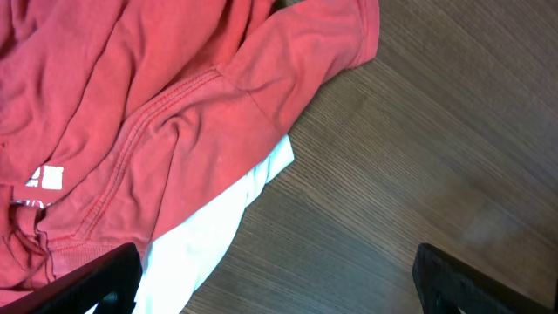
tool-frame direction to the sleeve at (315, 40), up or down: up
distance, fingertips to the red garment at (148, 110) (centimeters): 13
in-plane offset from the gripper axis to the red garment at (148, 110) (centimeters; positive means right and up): -8, 2
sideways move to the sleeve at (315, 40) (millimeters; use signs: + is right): 25
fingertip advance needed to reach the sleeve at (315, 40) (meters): 0.14
